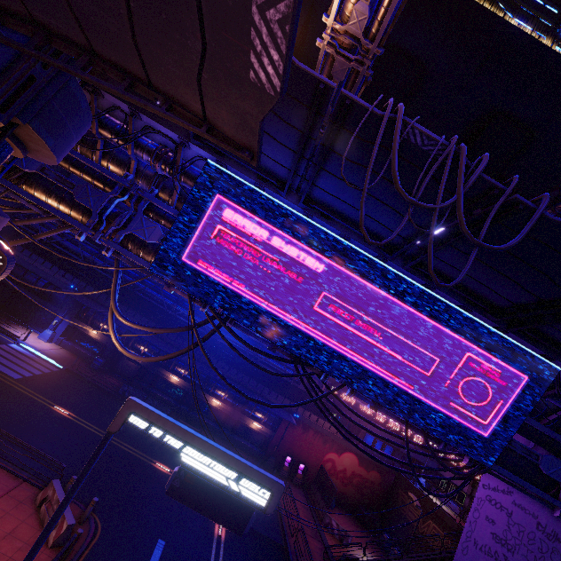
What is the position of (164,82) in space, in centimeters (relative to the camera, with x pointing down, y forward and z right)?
(-251, 360, -146)

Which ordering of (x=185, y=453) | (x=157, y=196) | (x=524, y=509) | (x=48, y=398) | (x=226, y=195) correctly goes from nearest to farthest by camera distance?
(x=185, y=453) < (x=226, y=195) < (x=157, y=196) < (x=524, y=509) < (x=48, y=398)

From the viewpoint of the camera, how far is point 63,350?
2909 centimetres

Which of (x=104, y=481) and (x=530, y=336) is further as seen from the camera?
(x=104, y=481)

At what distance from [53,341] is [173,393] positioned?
13.4 meters

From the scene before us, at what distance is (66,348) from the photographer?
97.0ft

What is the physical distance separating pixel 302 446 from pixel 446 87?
2705 inches

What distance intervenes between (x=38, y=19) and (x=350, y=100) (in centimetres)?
509

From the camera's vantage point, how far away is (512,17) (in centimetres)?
6829

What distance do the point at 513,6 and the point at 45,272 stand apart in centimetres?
10932

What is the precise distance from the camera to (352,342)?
9968mm

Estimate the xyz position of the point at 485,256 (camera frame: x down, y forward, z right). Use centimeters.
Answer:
(-67, 811, 585)

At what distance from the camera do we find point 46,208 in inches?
391

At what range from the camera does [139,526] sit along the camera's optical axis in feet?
46.3

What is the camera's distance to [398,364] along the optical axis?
1000 centimetres

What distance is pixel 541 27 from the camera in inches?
2663

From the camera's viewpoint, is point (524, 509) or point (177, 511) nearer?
point (524, 509)

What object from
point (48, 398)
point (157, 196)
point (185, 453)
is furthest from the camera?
point (48, 398)

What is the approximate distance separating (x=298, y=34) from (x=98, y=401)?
232 ft

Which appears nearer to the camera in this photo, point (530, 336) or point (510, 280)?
point (510, 280)

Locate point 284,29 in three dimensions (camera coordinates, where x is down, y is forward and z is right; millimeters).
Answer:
(-1916, 2176, 32)

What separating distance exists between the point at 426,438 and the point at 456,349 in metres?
3.53

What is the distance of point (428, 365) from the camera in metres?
9.96
